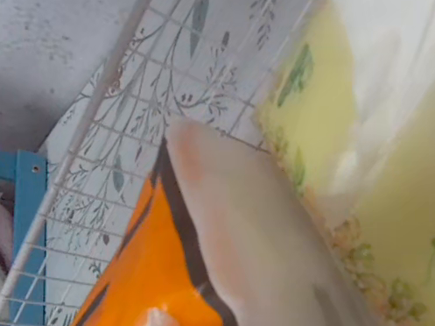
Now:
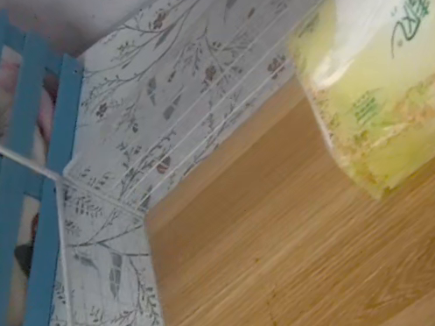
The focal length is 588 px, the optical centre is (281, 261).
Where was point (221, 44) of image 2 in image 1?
[193, 98]
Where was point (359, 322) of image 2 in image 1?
out of view
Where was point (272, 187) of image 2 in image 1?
out of view
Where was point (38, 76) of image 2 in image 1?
out of view
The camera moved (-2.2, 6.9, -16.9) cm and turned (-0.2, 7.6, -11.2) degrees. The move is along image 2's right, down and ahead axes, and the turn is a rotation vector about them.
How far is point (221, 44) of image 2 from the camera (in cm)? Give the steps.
Match in image 1: (193, 98)
Lens distortion: small, but non-square pixels can throw off triangulation
Depth by eye: about 47.1 cm
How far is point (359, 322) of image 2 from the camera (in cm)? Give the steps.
Match in image 1: out of view, so can't triangulate
Depth by eye: about 30.0 cm
